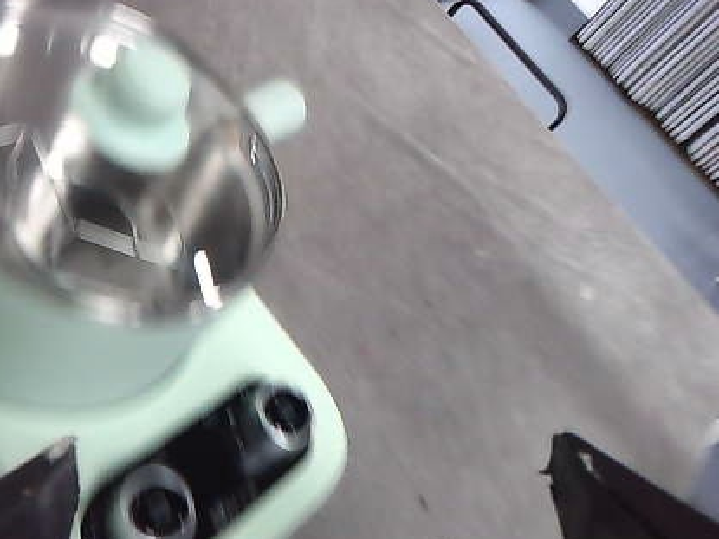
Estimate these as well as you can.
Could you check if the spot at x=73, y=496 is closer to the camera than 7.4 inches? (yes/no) Yes
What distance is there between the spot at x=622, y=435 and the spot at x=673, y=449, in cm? About 6.0 centimetres.
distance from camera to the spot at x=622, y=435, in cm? 65.6 centimetres or so.
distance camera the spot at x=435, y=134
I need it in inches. Roughly 30.0 inches from the viewpoint.
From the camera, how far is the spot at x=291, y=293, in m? Approximately 0.536 metres.
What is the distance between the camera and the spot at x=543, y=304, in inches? About 27.6 inches from the camera.
